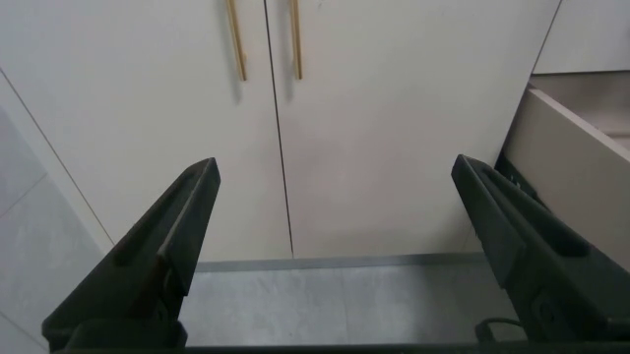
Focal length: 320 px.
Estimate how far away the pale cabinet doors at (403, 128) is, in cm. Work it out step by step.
Actual size ≈ 39.7 cm
Edge pixels: (281, 128), (508, 128)
Apparent size = 508 - 281 = 227 px
Distance from the camera = focal length · actual size / apparent size = 320 · 39.7 / 227 = 56.0 cm
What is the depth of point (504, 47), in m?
0.466
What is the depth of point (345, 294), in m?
0.780
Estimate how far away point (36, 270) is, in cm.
53.5
